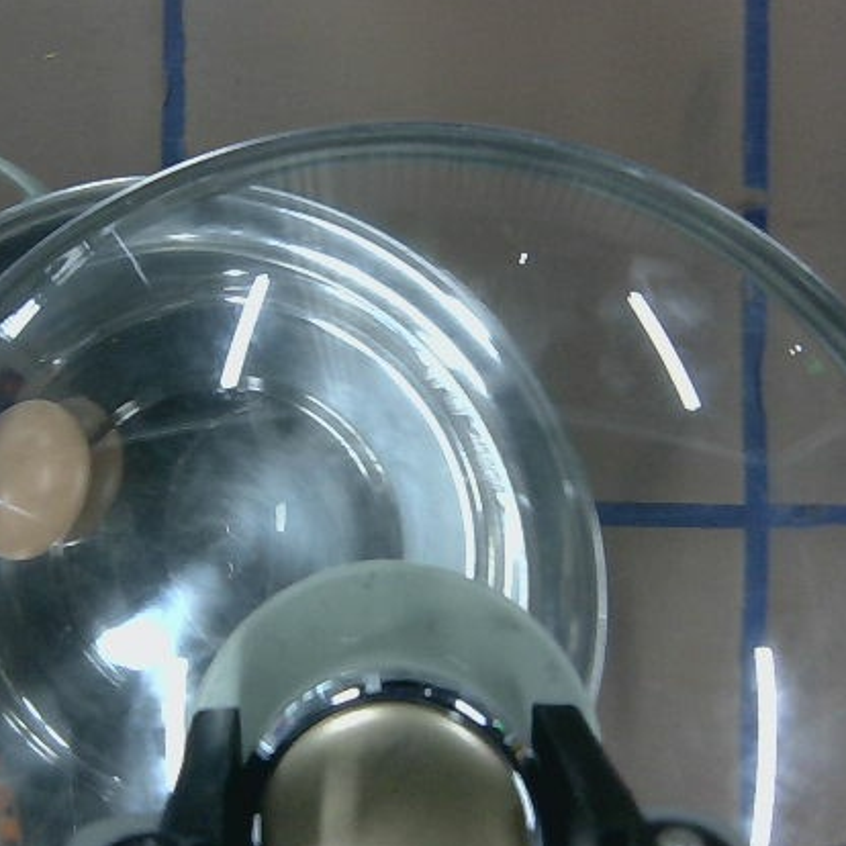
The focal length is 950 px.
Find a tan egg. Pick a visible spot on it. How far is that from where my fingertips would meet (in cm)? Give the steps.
Where the fingertips would meet: pixel (382, 759), depth ≈ 16.0 cm
Tan egg: pixel (29, 462), depth ≈ 23.6 cm
Forward = object depth - fingertip depth = 23.6 - 16.0 = 7.6 cm
Right of the fingertips ≈ -8.2 cm
Down from the fingertips ≈ -4.6 cm
Distance = √(forward² + right² + down²) = √(7.6² + (-8.2)² + (-4.6)²) = 12.1 cm
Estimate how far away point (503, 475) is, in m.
0.278
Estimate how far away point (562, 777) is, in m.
0.133
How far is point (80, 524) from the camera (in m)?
0.250
